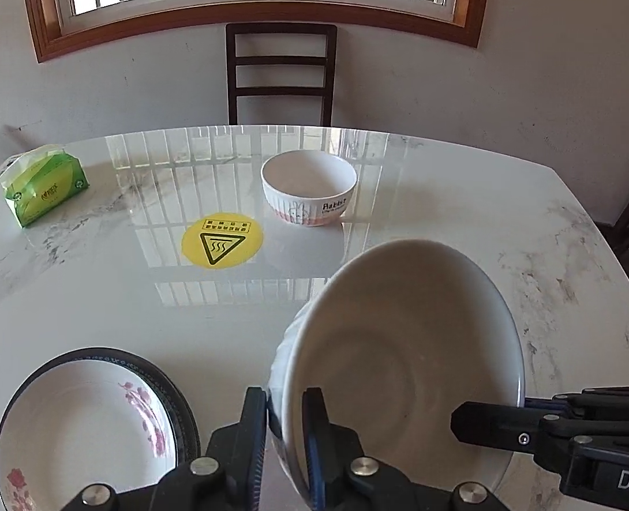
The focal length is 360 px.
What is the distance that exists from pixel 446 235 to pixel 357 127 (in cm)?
89.8

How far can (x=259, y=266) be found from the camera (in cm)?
39.0

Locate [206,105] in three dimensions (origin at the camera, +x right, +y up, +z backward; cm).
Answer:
(-36.0, 53.1, -111.3)

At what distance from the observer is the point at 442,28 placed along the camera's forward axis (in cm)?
97.3

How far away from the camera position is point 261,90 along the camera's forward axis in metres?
1.082

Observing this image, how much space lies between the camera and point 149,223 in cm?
43.1

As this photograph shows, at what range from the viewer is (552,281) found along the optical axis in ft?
1.389

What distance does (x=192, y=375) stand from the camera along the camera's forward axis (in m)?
0.291

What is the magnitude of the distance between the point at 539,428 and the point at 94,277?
0.433m

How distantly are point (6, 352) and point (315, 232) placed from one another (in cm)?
40.3

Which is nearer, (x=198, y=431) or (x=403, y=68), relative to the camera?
(x=198, y=431)

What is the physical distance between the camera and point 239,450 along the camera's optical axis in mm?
77

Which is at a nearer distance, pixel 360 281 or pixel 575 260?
pixel 360 281

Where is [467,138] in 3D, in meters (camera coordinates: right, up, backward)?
(0.618, 0.487, -1.287)

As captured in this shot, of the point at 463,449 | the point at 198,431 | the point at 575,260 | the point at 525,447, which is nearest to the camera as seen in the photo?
the point at 525,447

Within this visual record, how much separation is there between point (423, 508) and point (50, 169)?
1.950ft

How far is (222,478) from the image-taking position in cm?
6.6

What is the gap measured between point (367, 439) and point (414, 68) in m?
1.248

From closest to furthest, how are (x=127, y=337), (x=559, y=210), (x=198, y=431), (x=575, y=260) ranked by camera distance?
(x=198, y=431) < (x=127, y=337) < (x=575, y=260) < (x=559, y=210)

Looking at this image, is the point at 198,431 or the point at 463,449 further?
the point at 198,431

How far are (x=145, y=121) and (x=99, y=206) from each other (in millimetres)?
827

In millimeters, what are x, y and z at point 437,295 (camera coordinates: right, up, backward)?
(53, -16, -145)

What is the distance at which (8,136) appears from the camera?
988mm
